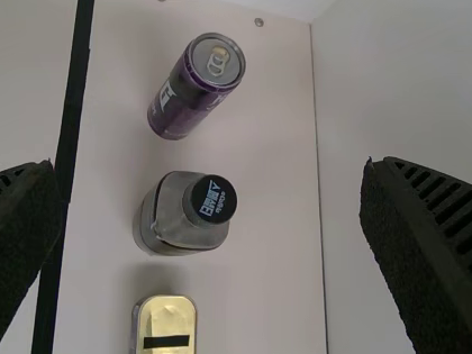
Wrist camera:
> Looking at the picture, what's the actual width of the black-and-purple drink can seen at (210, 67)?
2.1 in
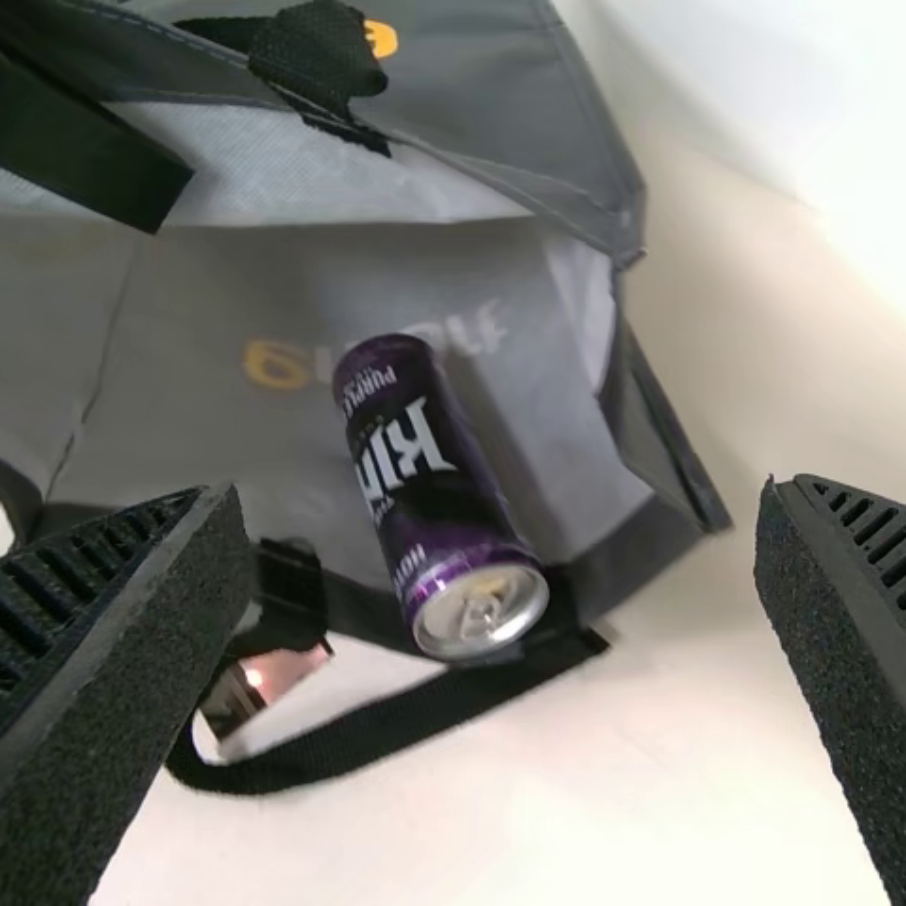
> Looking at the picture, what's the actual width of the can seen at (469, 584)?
2.0 in
